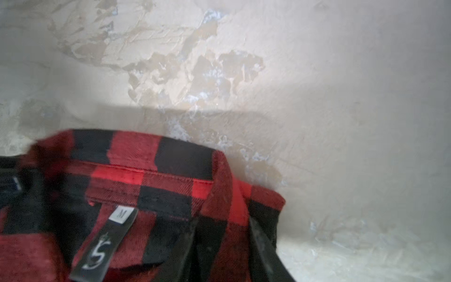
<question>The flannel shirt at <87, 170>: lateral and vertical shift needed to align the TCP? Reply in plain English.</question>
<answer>That's 103 millimeters to the left and 12 millimeters up.</answer>
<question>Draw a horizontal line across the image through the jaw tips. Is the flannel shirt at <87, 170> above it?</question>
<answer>Yes.</answer>
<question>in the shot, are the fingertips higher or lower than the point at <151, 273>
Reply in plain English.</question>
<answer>The fingertips are higher in the shot.</answer>
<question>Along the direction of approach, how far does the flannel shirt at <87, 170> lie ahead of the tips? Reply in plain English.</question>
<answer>Estimated 38 millimeters.</answer>
